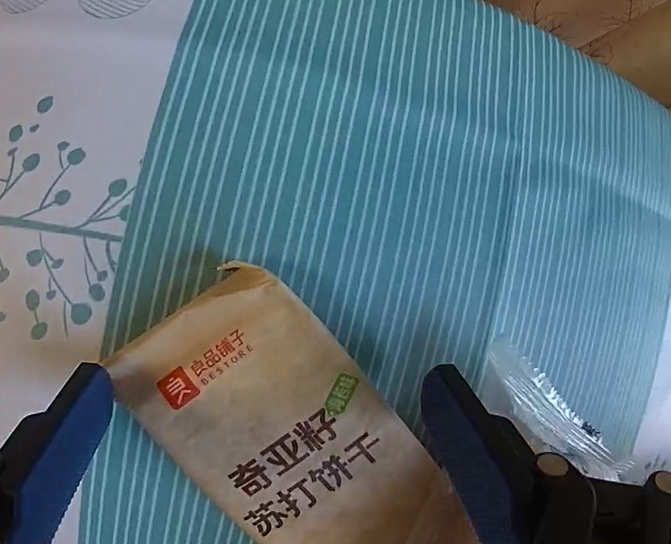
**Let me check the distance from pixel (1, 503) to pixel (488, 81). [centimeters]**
The distance is about 18.0 cm.

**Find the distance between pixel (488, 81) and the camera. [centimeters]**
Around 14.4 cm.

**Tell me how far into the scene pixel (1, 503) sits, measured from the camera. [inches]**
2.2 in from the camera.

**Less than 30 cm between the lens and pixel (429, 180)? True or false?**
true

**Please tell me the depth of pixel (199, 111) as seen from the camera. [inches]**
Roughly 4.7 in from the viewpoint.

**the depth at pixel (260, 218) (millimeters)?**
The depth is 126 mm.

